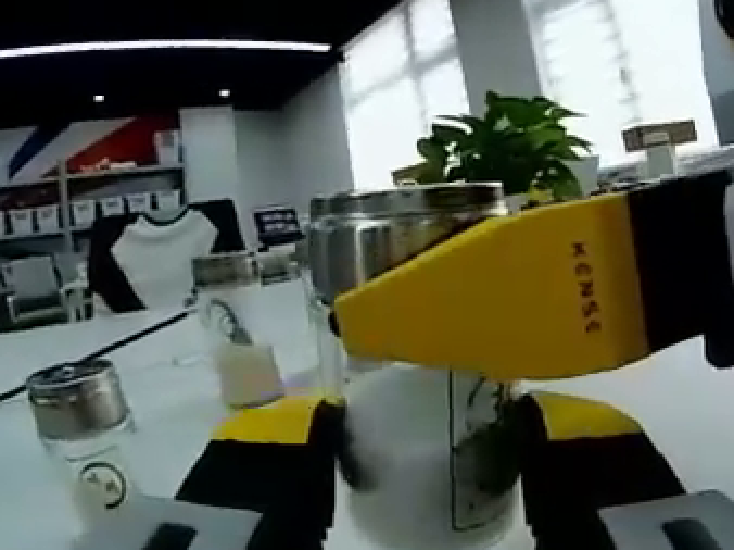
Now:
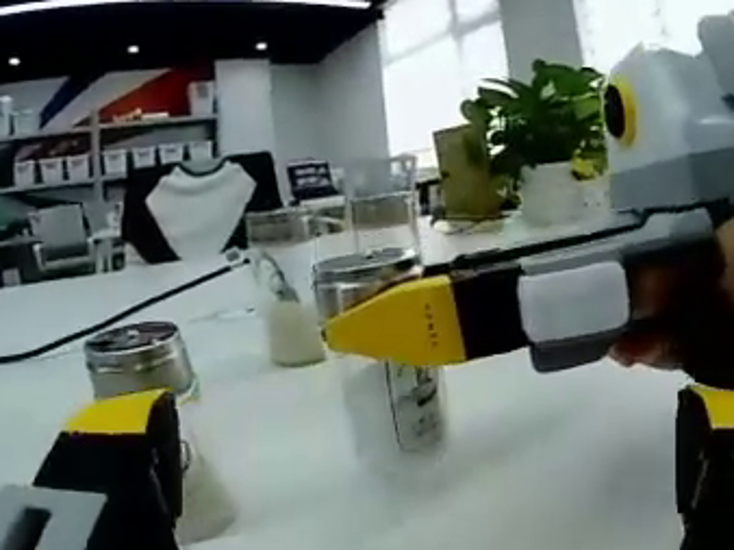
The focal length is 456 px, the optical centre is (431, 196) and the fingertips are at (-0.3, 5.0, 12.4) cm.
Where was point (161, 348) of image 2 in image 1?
[91, 382]
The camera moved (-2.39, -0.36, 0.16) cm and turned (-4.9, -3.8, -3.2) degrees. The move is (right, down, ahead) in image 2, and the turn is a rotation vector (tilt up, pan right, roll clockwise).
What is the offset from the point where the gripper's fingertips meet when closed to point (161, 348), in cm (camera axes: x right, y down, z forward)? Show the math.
Same point in image 1: (91, 382)
Lens distortion: too large to triangulate
Depth by eye ≈ 13.9 cm
Right of the camera ≈ -9.9 cm
Down from the camera ≈ 5.6 cm
Offset = (right, down, depth) - fingertips = (-9.9, 5.6, 13.9) - (-0.3, 5.0, 12.4) = (-9.6, 0.6, 1.5) cm
Between the fingers? no
